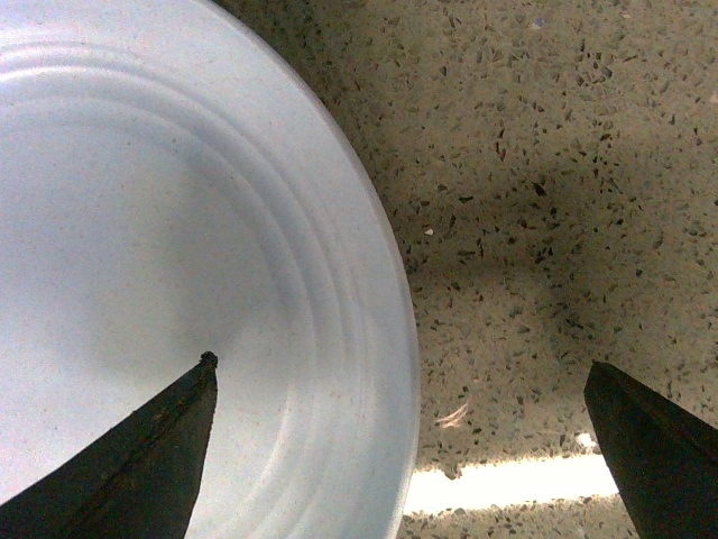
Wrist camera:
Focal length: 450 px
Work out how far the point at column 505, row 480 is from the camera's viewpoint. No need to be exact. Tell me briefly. It's about 5 inches away.
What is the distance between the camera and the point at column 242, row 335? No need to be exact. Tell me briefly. Depth: 5 inches.
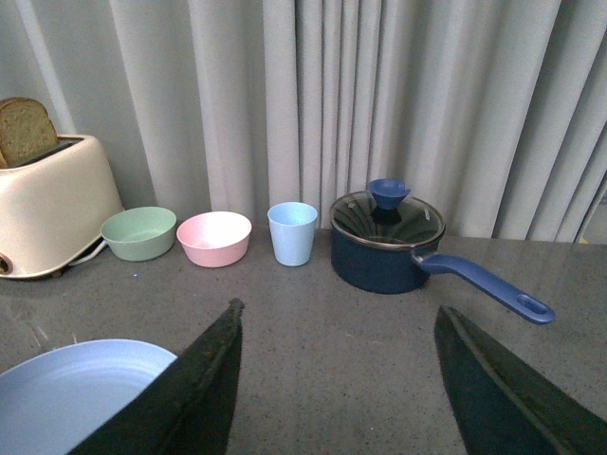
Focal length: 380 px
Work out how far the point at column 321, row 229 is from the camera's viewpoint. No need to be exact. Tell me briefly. It's about 28 inches away.
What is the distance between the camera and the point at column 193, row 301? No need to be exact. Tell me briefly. Depth: 21 inches.
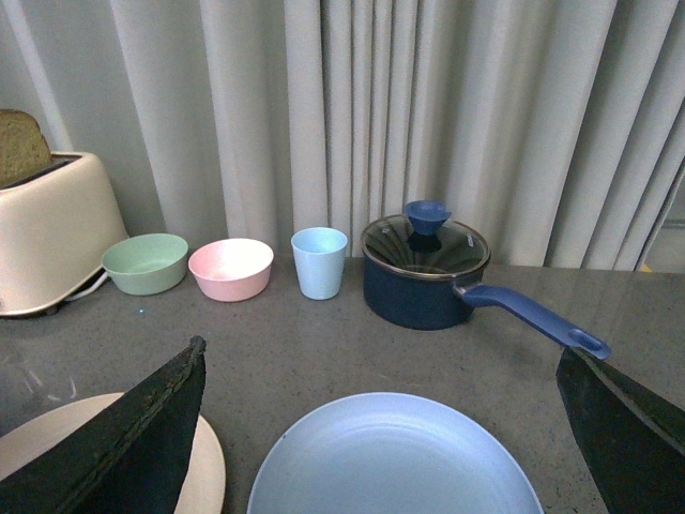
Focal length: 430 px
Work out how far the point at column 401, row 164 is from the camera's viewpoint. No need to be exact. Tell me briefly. It's about 24 inches away.
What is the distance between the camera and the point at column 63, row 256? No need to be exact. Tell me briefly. Depth: 22 inches.
